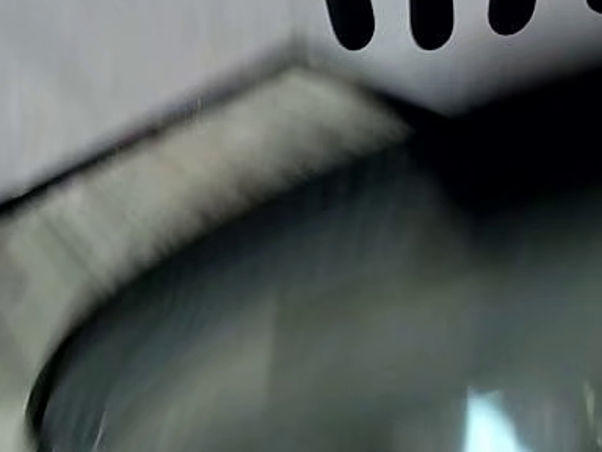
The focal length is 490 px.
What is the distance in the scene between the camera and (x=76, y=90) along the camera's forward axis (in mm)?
939

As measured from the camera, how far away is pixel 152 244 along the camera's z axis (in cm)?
80.2

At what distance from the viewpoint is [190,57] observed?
1.03 metres

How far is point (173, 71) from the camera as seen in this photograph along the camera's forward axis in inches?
40.26

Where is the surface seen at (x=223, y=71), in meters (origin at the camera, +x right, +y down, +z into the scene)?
(-0.173, -0.355, 1.104)

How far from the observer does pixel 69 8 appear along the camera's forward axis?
2.839 ft

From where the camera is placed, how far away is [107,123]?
1.00m

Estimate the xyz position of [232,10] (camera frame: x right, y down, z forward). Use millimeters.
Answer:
(-144, -466, 1037)

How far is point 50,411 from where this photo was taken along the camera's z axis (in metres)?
0.58

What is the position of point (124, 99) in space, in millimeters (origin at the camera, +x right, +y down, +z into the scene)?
(-353, -258, 997)

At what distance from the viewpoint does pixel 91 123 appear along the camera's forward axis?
3.234ft

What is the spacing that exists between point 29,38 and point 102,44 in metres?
0.12

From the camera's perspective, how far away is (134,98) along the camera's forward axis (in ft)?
3.29

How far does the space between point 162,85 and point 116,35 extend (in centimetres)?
12.9
